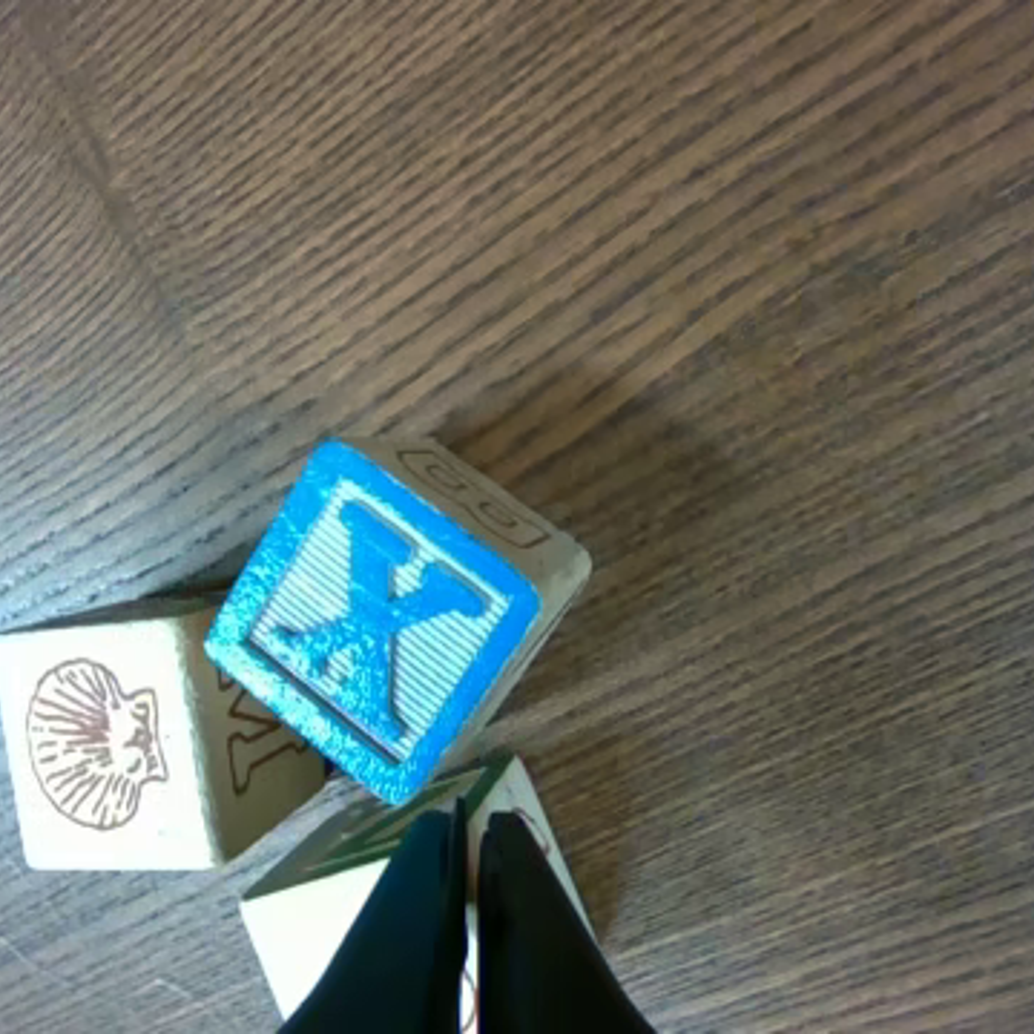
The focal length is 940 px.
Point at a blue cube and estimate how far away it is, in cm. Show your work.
Pixel: (406, 587)
Edges: (274, 525), (506, 689)
Size in pixels = √((506 − 274)² + (689 − 525)²) = 284 px
Actual size ≈ 3.1 cm
Distance = focal length × actual size / size in pixels = 940 × 3.1 / 284 = 10.3 cm
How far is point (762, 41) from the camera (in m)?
0.111
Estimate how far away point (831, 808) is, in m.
0.116
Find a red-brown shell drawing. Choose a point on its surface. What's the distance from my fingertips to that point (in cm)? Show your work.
Where the fingertips would meet: pixel (468, 857), depth ≈ 9.5 cm
Red-brown shell drawing: pixel (93, 722), depth ≈ 11.1 cm
Ahead = object depth − fingertip depth = 11.1 − 9.5 = 1.6 cm
Right of the fingertips ≈ -4.5 cm
Down from the fingertips ≈ -1.0 cm
Straight-line distance = √(ahead² + right² + down²) = √(1.6² + (-4.5)² + (-1.0)²) = 4.9 cm
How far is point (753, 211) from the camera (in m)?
0.113
